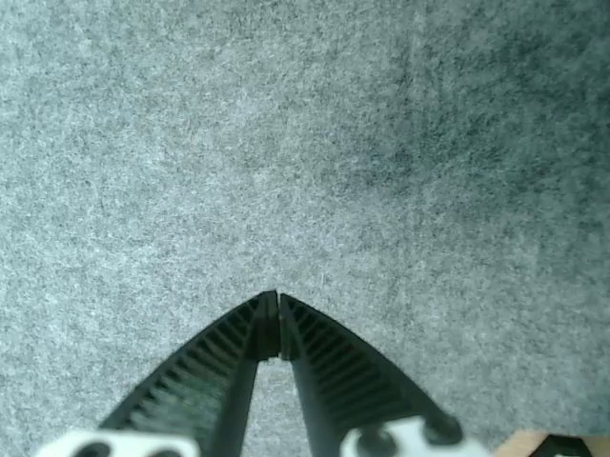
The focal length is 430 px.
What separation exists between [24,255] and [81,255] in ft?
0.110

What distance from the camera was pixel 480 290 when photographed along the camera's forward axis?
0.573ft

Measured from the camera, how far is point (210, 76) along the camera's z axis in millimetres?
180

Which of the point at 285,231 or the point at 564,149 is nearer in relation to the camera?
the point at 564,149

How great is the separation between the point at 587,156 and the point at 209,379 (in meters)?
0.152

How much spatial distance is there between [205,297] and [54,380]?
104 mm

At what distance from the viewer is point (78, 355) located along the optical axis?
8.89 inches

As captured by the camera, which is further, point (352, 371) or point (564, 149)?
point (564, 149)

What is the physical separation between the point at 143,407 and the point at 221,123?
5.00 inches

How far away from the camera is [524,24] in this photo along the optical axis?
0.153 m

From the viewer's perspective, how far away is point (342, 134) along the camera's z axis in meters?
0.174

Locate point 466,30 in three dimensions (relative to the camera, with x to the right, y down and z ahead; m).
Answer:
(0.059, -0.072, 0.157)

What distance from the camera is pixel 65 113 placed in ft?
0.648

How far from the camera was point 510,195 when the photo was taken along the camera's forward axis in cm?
16.6

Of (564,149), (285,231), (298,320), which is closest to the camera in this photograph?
(298,320)

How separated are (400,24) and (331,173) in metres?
0.061

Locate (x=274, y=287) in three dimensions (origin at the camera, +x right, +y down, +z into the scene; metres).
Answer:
(-0.013, 0.026, 0.194)

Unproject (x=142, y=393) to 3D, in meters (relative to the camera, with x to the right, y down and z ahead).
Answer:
(-0.033, 0.034, 0.089)

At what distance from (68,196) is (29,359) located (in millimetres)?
97

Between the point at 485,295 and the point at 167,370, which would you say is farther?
the point at 485,295

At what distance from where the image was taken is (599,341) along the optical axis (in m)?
0.169

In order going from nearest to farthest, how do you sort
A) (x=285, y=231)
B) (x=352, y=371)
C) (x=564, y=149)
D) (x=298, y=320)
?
1. (x=352, y=371)
2. (x=298, y=320)
3. (x=564, y=149)
4. (x=285, y=231)

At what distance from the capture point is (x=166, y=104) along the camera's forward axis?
187 millimetres
